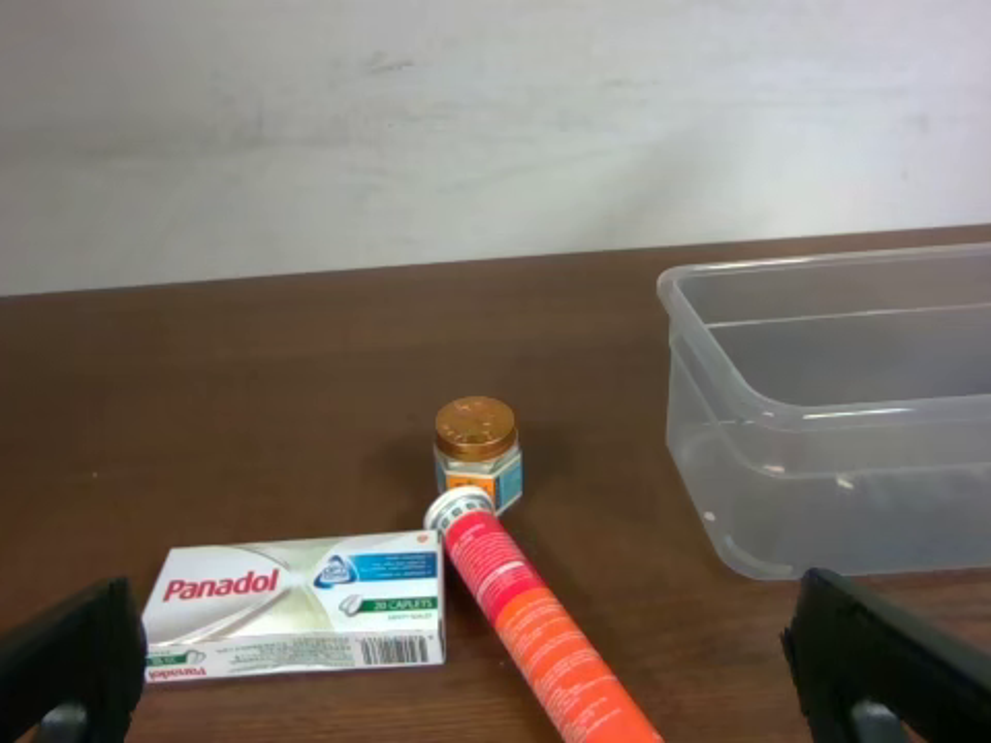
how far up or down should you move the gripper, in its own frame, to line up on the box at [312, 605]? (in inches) 5.0 in down
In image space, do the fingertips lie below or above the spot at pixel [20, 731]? Above
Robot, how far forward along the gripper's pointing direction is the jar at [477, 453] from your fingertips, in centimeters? 19.7 cm
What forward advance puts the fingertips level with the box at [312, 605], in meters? 0.127 m
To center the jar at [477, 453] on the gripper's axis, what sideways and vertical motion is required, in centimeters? 0.4 cm to the right / 10.0 cm down
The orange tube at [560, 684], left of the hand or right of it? Right
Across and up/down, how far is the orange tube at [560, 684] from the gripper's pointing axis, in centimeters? 3.2 cm to the right / 12.7 cm down
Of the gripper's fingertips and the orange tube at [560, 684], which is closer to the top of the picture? The gripper's fingertips
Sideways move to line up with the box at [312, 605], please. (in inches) 2.4 in to the left
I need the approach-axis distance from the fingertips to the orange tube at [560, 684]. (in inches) 3.6 in
